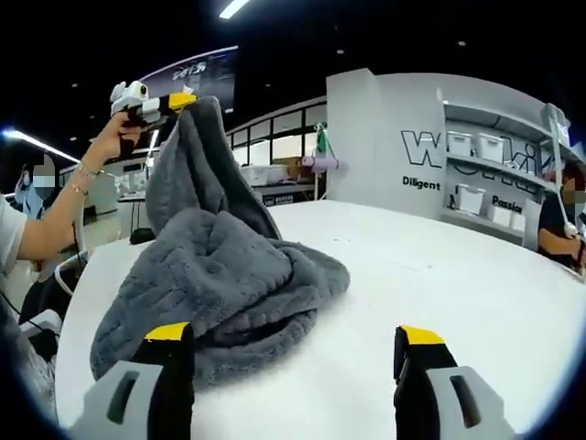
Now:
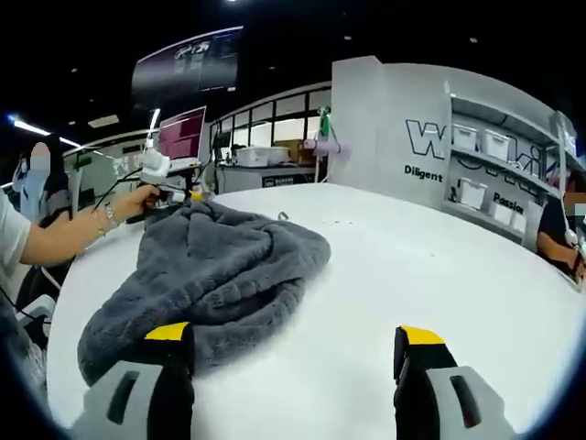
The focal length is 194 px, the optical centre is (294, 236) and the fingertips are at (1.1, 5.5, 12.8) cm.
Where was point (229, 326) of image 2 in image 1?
[233, 351]
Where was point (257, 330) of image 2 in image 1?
[259, 358]
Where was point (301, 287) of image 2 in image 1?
[312, 318]
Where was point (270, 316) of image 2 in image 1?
[274, 346]
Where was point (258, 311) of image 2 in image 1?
[265, 339]
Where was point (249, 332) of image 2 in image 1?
[250, 359]
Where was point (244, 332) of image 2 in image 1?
[244, 359]
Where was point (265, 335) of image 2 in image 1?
[268, 362]
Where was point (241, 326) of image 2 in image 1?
[243, 353]
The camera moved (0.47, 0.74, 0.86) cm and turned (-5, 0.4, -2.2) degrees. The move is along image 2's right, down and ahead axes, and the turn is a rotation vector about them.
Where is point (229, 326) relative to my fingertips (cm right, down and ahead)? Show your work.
Same point in image 1: (233, 351)
Lens distortion: too large to triangulate
Depth by eye ≈ 14.9 cm
Right of the camera ≈ -5.7 cm
Down from the camera ≈ 7.8 cm
Offset = (right, down, depth) - fingertips = (-5.7, 7.8, 14.9) - (1.1, 5.5, 12.8) = (-6.8, 2.3, 2.1) cm
Would the fingertips close on that exact spot? no
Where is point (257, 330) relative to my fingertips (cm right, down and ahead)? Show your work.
Same point in image 1: (259, 358)
Lens distortion: too large to triangulate
Depth by eye ≈ 15.8 cm
Right of the camera ≈ -3.4 cm
Down from the camera ≈ 8.5 cm
Offset = (right, down, depth) - fingertips = (-3.4, 8.5, 15.8) - (1.1, 5.5, 12.8) = (-4.5, 3.0, 3.0) cm
Would the fingertips close on that exact spot? no
